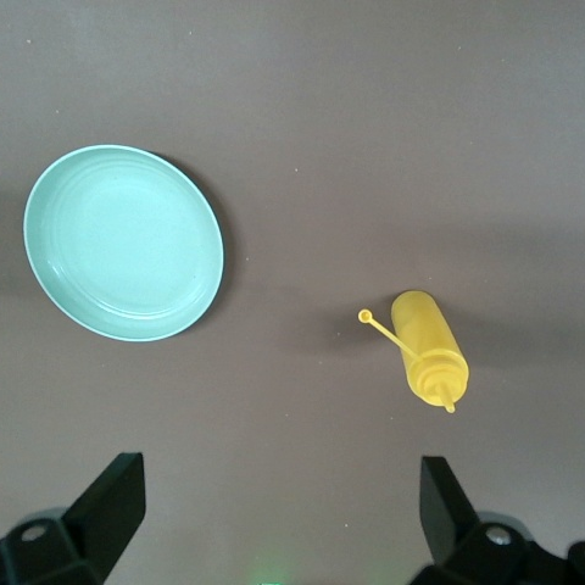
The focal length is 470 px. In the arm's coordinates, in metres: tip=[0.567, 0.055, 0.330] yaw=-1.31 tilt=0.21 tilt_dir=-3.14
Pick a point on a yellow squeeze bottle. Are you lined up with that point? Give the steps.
Yellow squeeze bottle: pixel (434, 365)
Going straight down, the gripper lands at: (320, 250)
Gap right in the image ≈ 0.090 m
Gap up in the image ≈ -0.054 m
Image right, in the arm's axes = (cos(yaw), sin(yaw)) = (cos(-1.31), sin(-1.31)) = (0.258, -0.966)
Image up, in the arm's axes = (-sin(yaw), cos(yaw)) = (0.966, 0.258)
Move = gap right * image right + gap up * image up = 0.090 * (0.258, -0.966) + (-0.054) * (0.966, 0.258) = (-0.029, -0.101) m
New position = tip + move = (0.567, 0.055) + (-0.029, -0.101) = (0.538, -0.046) m
Length of the move = sqrt((-0.029)^2 + (-0.101)^2) = 0.105 m
Lined up (within 0.02 m)? 0.105 >= 0.02, so no
